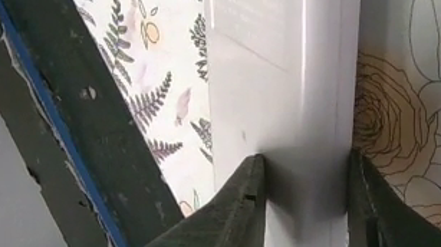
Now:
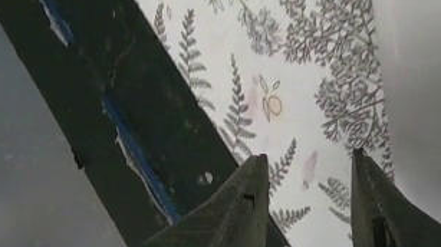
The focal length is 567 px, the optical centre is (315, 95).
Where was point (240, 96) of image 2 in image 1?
[119, 16]
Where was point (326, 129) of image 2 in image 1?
[200, 68]
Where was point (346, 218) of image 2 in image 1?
[212, 160]
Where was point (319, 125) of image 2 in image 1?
[194, 62]
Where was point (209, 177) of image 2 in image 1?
[92, 92]
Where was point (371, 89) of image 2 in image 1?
hidden
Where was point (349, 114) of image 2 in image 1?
hidden
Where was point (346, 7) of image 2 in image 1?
out of view
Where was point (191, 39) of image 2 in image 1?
out of view
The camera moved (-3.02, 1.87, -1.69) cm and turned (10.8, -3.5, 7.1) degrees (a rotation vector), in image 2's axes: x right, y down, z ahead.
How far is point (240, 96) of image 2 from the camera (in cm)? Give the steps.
Match in image 1: (119, 16)
Lens distortion: small
Without the rotation = (119, 16) rotated by (-10.8, 3.5, -7.1) degrees = (156, 146)
Parallax in x = 156 - 240 = -84 px
Pixels from centre = 156 - 315 = -159 px
Depth = (focal length * move right - pixels from centre * move ahead) / parallax = (567 * (-3.02) - (-159) * (-1.69)) / (-84) = (-1712.34 - 268.71) / (-84) = -1981.05 / (-84) = 23.6 cm
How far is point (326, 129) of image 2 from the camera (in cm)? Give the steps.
Match in image 1: (200, 68)
Lens distortion: small
Without the rotation = (200, 68) rotated by (-10.8, 3.5, -7.1) degrees = (239, 187)
Parallax in x = 239 - 326 = -87 px
Pixels from centre = 239 - 315 = -76 px
Depth = (focal length * move right - pixels from centre * move ahead) / parallax = (567 * (-3.02) - (-76) * (-1.69)) / (-87) = (-1712.34 - 128.44) / (-87) = -1840.78 / (-87) = 21.2 cm
